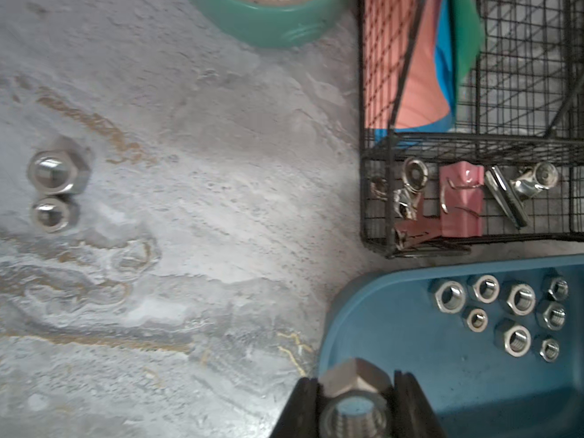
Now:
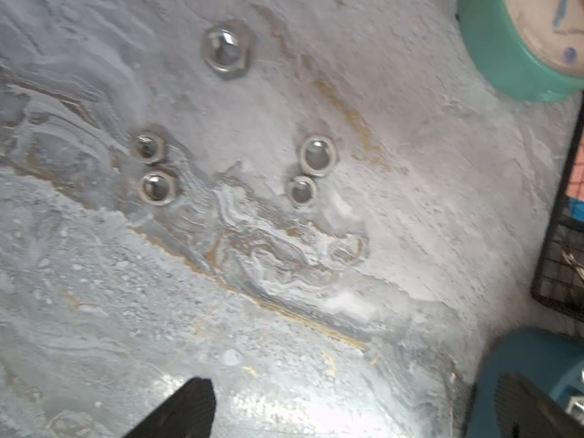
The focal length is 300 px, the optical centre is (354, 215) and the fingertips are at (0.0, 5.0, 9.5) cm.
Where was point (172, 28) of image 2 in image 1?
out of view
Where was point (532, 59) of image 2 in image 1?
[245, 6]
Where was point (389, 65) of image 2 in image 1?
[120, 57]
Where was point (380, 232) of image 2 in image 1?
[166, 228]
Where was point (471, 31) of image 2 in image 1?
out of view
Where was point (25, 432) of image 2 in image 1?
out of view
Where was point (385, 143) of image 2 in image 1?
[142, 137]
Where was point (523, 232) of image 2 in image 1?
[334, 180]
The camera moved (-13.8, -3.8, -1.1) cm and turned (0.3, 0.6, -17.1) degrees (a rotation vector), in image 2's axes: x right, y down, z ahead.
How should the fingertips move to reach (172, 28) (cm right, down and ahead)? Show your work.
Match in image 1: out of view, so can't triangulate
Estimated depth ≈ 17.1 cm
Right of the camera ≈ -10.4 cm
Down from the camera ≈ -10.0 cm
From the fingertips = (right, down, depth) - fingertips = (-10.4, -10.0, 17.1) - (0.0, 5.0, 9.5) = (-10.4, -15.0, 7.6) cm
Would the fingertips close on that exact spot? no
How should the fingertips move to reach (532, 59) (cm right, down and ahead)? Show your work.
Match in image 1: (245, 6)
Lens distortion: small
With the camera's turn undone = (245, 6) rotated by (-0.3, -0.6, 17.1) degrees = (308, -15)
Disparity in x = 308 - 532 = -224 px
Pixels from centre = 308 - 354 = -46 px
Depth = (focal length · move right - pixels from centre · move ahead) / disparity = (300 · (-13.8) - (-46) · (-1.1)) / (-224) = (-4140 - 50.6) / (-224) = -4190.6 / (-224) = 18.7 cm
Right of the camera ≈ 11.1 cm
Down from the camera ≈ -9.1 cm
From the fingertips = (right, down, depth) - fingertips = (11.1, -9.1, 18.7) - (0.0, 5.0, 9.5) = (11.1, -14.1, 9.2) cm
Would the fingertips close on that exact spot? no
